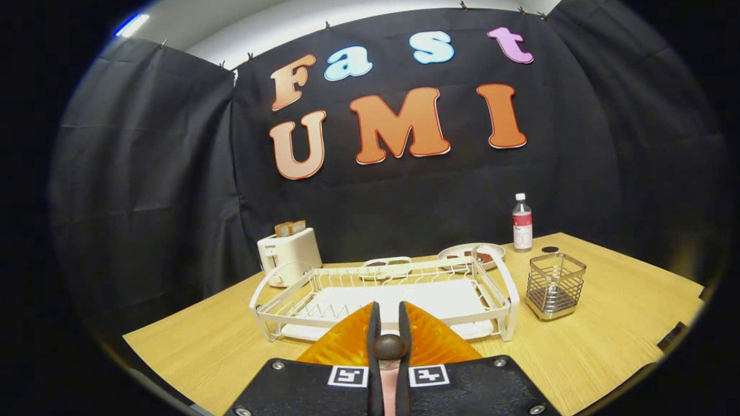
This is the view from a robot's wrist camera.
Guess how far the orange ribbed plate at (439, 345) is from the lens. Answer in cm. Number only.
8.7
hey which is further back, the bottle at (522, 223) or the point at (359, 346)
bottle at (522, 223)
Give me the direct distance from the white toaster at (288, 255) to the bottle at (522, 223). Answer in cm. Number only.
64.6
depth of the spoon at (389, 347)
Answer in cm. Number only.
8.4
